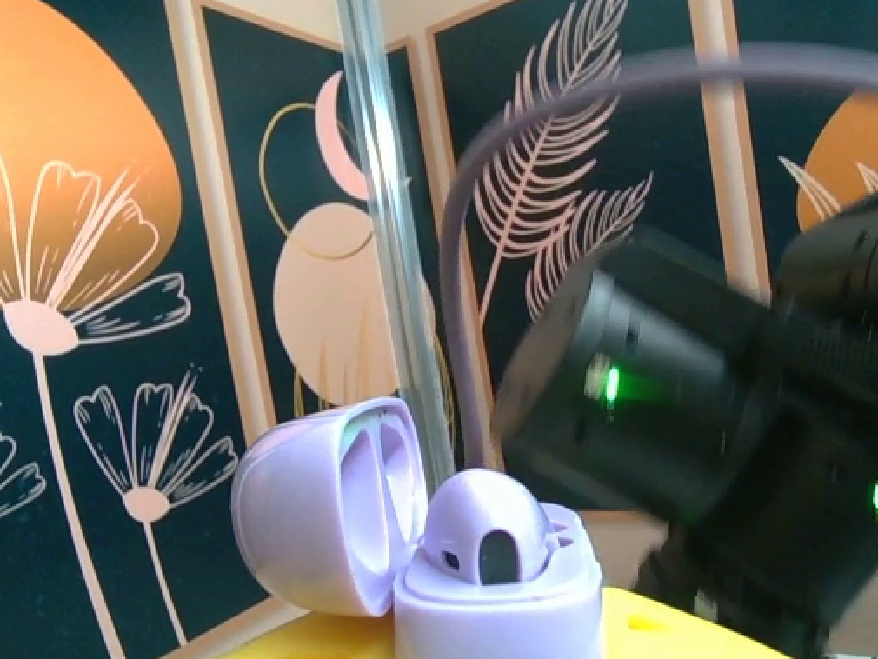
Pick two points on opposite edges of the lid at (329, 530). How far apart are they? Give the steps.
Physical size ≈ 2.2 cm
Opposite edges: (329, 411), (329, 612)
Size in pixels = 612 - 411 = 201 px
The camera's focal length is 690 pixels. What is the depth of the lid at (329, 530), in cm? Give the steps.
Distance = focal length · physical size / size in pixels = 690 · 2.2 / 201 = 7.6 cm
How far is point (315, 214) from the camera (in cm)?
80.9
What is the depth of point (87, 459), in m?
0.563
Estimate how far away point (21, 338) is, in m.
0.528
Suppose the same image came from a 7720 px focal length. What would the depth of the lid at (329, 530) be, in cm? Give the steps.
Distance = focal length · physical size / size in pixels = 7720 · 2.2 / 201 = 84.5 cm
